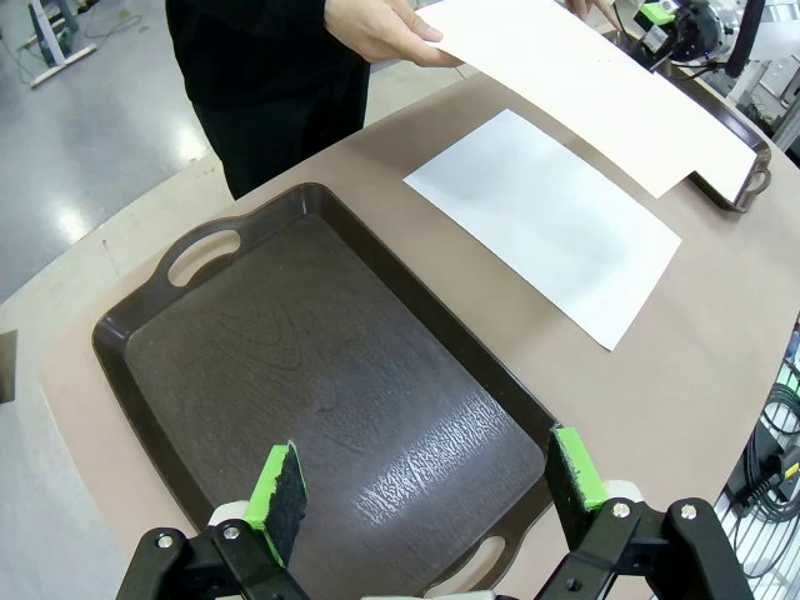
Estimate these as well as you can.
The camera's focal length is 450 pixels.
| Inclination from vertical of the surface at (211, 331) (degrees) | 90 |
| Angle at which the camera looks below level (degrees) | 63 |
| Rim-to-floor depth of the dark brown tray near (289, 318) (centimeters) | 2.0 |
